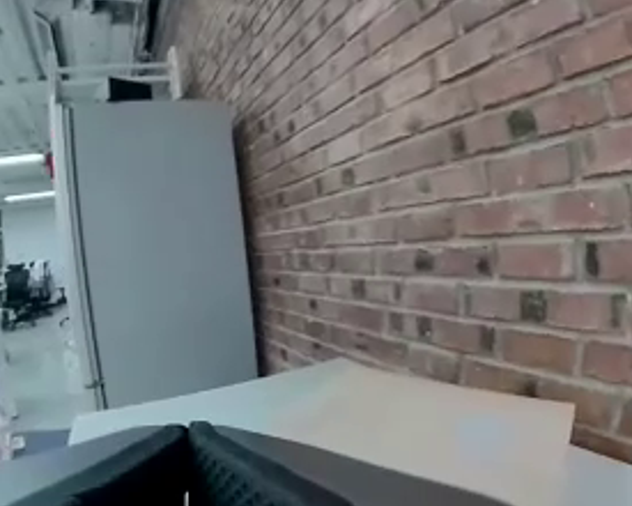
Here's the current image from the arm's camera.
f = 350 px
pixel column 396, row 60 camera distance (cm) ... 62.0
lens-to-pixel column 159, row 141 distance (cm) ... 95.1
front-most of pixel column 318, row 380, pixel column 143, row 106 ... pixel column 318, row 380
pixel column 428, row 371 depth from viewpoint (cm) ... 66.1
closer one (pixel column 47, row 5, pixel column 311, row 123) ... pixel column 311, row 123
